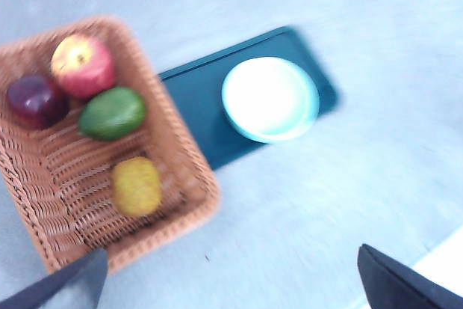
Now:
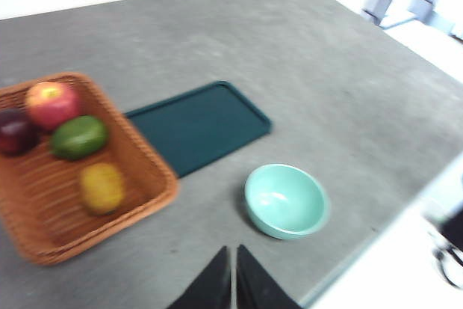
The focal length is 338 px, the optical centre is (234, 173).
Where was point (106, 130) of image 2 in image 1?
[144, 109]
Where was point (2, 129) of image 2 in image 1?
[26, 103]
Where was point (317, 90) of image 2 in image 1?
[404, 49]
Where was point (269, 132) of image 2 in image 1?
[333, 110]
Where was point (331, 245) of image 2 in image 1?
hidden
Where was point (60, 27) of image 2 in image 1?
out of view
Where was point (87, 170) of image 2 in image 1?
[123, 167]
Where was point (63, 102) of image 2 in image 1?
[95, 71]
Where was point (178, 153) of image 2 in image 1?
[224, 133]
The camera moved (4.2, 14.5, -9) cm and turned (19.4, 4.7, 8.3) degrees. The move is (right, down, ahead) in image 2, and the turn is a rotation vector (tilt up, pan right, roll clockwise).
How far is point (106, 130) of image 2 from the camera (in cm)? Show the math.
In image 1: (144, 109)
Lens distortion: small
Corrected for the turn = (144, 109) rotated by (-19.4, -4.7, -8.3) degrees = (113, 240)
Shift in y = 240 - 130 = 110 px
Pixels from centre = 240 - 173 = 67 px
Depth = (focal length · move down - pixels from centre · move ahead) / shift = (338 · 14.5 - 67 · (-9)) / 110 = (4901 - (-603)) / 110 = 5504 / 110 = 50.0 cm
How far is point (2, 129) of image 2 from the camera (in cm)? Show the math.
In image 1: (26, 103)
Lens distortion: small
Corrected for the turn = (26, 103) rotated by (-19.4, -4.7, -8.3) degrees = (-15, 253)
Shift in y = 253 - 129 = 124 px
Pixels from centre = 253 - 173 = 80 px
Depth = (focal length · move down - pixels from centre · move ahead) / shift = (338 · 14.5 - 80 · (-9)) / 124 = (4901 - (-720)) / 124 = 5621 / 124 = 45.3 cm
